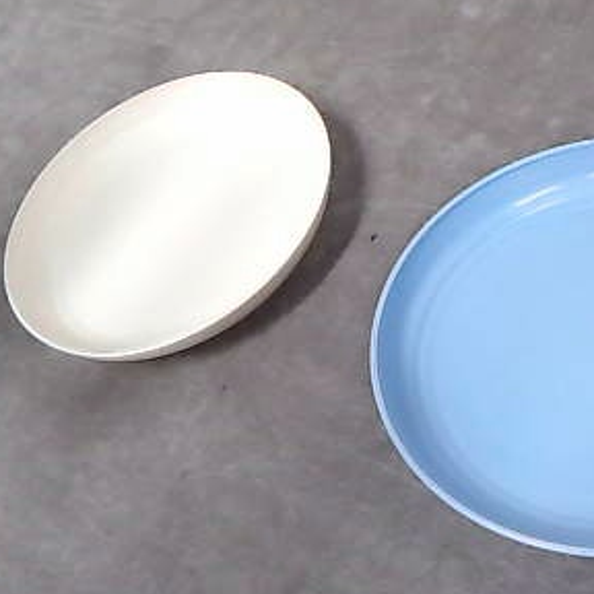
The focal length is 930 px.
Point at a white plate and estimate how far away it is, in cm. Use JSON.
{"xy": [166, 221], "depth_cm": 53.8}
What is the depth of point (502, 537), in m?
0.375
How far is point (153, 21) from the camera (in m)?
0.657
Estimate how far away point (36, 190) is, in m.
0.556
